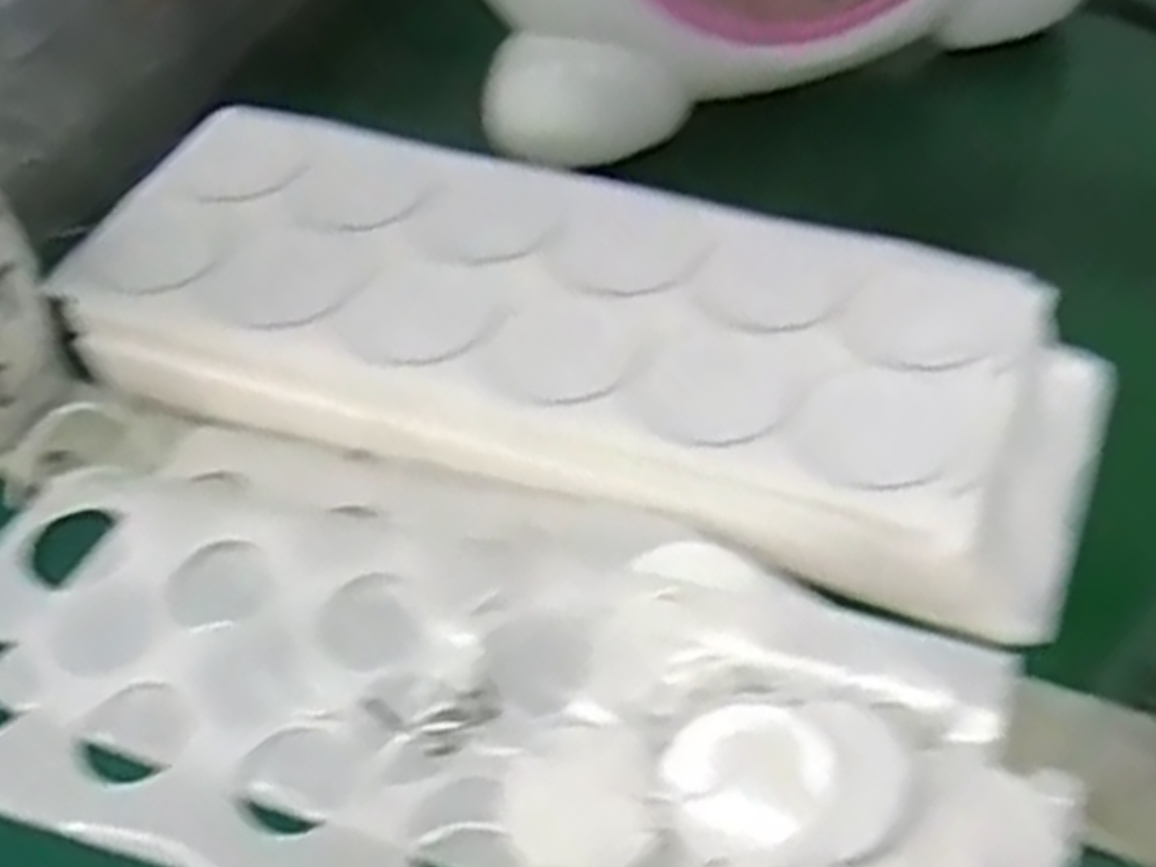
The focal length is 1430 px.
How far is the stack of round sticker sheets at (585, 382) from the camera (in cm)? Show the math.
Edges: (107, 216), (1089, 495)
Physical size ≈ 30.7 cm
Apparent size = √((1089 − 107)² + (495 − 216)²) = 1021 px
Depth = focal length × physical size ÷ apparent size = 1430 × 30.7 ÷ 1021 = 43.0 cm
